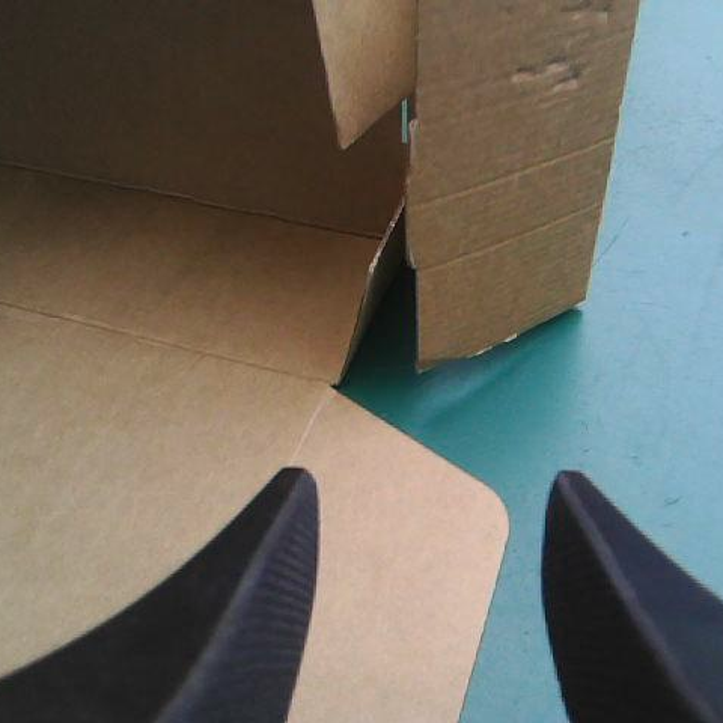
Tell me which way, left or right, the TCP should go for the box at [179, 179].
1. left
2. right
1. left
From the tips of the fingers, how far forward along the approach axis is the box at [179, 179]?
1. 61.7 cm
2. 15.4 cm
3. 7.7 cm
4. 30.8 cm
4. 30.8 cm
